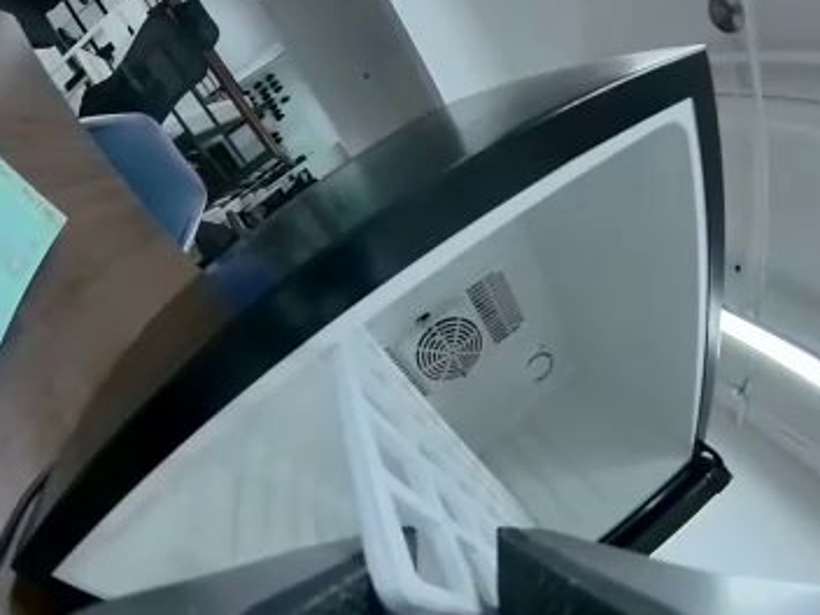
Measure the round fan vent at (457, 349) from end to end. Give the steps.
True size ≈ 7.8 cm
Opposite edges: (415, 349), (481, 349)
Apparent size = 481 − 415 = 66 px
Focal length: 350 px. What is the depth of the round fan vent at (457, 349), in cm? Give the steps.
Depth = focal length × true size / apparent size = 350 × 7.8 / 66 = 41.4 cm
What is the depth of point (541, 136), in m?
0.12
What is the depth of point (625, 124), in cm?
12.6
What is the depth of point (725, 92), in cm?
150.0
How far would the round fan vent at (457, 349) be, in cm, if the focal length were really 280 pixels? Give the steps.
Depth = focal length × true size / apparent size = 280 × 7.8 / 66 = 33.1 cm
